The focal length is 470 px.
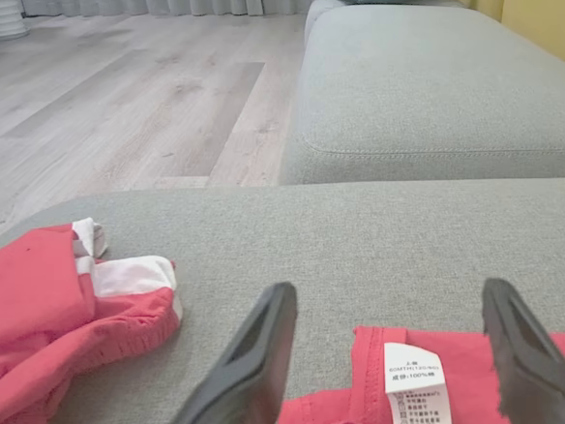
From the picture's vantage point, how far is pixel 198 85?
211.0 cm

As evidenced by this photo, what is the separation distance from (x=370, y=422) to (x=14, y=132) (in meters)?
1.83

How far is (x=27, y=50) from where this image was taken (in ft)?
9.36

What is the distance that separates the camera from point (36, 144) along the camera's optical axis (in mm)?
1651

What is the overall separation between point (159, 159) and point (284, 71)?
39.28 inches

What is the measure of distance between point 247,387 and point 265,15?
386.6 centimetres

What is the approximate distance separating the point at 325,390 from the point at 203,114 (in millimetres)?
1668

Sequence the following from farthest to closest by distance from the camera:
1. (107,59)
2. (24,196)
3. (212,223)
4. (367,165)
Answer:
1. (107,59)
2. (24,196)
3. (367,165)
4. (212,223)

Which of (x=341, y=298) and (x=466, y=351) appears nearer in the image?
(x=466, y=351)

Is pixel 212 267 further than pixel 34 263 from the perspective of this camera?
Yes

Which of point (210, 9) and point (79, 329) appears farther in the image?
point (210, 9)

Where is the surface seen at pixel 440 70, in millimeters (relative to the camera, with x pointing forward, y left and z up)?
(780, -264, 240)

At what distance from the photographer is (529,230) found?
0.33 meters

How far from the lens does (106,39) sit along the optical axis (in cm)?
304.9

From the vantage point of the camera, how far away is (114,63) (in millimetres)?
2507

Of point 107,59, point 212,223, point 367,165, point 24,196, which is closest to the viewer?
point 212,223

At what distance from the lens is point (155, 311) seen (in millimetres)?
263

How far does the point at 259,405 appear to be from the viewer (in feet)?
0.26

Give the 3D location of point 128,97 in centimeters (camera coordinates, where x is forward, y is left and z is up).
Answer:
(202.6, 57.7, 43.7)

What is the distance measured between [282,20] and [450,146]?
10.186 ft

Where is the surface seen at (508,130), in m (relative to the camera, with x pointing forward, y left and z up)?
(0.600, -0.301, 0.113)

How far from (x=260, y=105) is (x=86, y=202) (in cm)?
142.5

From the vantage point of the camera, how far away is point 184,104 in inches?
75.27
